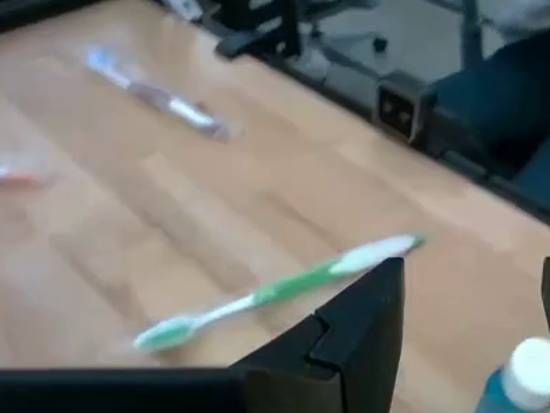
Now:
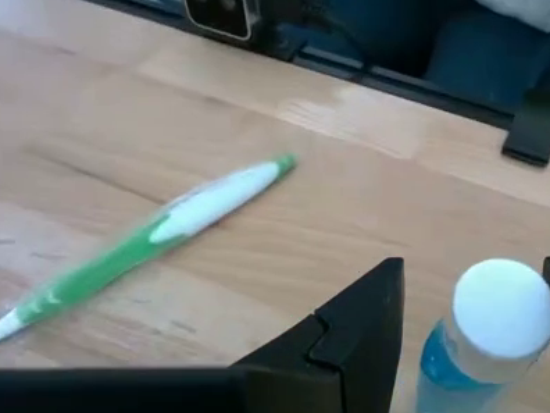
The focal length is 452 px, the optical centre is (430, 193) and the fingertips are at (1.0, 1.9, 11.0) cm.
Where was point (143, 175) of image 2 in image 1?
[331, 228]
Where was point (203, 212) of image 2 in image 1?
[361, 261]
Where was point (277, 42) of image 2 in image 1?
[429, 144]
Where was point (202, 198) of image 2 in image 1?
[362, 251]
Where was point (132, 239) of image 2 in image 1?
[319, 269]
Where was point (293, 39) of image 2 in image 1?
[441, 144]
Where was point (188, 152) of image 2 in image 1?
[358, 216]
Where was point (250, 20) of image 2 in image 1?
[415, 128]
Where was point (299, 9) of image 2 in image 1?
[450, 131]
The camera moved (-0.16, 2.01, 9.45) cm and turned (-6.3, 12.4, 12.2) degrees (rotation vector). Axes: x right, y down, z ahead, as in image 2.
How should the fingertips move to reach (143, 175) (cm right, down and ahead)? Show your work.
Same point in image 1: (331, 228)
Lens distortion: small
With the camera's turn undone = (331, 228) rotated by (6.3, -12.4, -12.2) degrees = (228, 212)
Parallax in x = 228 - 143 = 85 px
Pixels from centre = 228 - 430 = -202 px
Depth = (focal length * move right - pixels from centre * move ahead) / parallax = (452 * (-0.16) - (-202) * 9.45) / 85 = (-72.32 - (-1908.9)) / 85 = 1836.58 / 85 = 21.6 cm
Right of the camera ≈ -13.9 cm
Down from the camera ≈ -0.8 cm
Offset = (right, down, depth) - fingertips = (-13.9, -0.8, 21.6) - (1.0, 1.9, 11.0) = (-14.9, -2.7, 10.6) cm
Would closing now pinch that exact spot? no
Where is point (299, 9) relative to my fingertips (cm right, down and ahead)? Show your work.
Same point in image 1: (450, 131)
Lens distortion: small
With the camera's turn undone = (450, 131) rotated by (6.3, -12.4, -12.2) degrees = (332, 86)
Parallax in y = 86 - 9 = 77 px
Pixels from centre = 86 - 193 = -107 px
Depth = (focal length * move down - pixels from centre * move ahead) / parallax = (452 * 2.01 - (-107) * 9.45) / 77 = (908.52 - (-1011.15)) / 77 = 1919.67 / 77 = 24.9 cm
Right of the camera = (x - centre x) * depth / focal length = (299 - 430) * 24.9 / 452 = -7.2 cm
Down from the camera = (y - centre y) * depth / focal length = (9 - 193) * 24.9 / 452 = -10.1 cm
Offset = (right, down, depth) - fingertips = (-7.2, -10.1, 24.9) - (1.0, 1.9, 11.0) = (-8.2, -12.0, 13.9) cm
Would closing now pinch that exact spot? no
